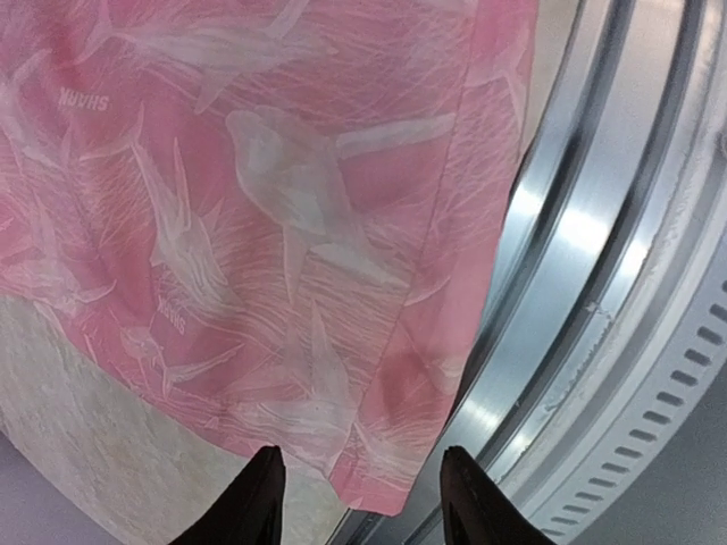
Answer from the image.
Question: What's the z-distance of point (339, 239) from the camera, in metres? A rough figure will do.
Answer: approx. 0.15 metres

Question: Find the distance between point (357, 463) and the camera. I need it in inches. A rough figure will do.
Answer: approx. 7 inches

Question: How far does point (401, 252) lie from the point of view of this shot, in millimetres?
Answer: approx. 143 millimetres

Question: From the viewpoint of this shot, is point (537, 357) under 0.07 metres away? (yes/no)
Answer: no

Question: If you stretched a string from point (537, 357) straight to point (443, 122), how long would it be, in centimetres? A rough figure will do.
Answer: approx. 10 centimetres

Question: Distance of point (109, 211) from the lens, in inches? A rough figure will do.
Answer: approx. 7 inches

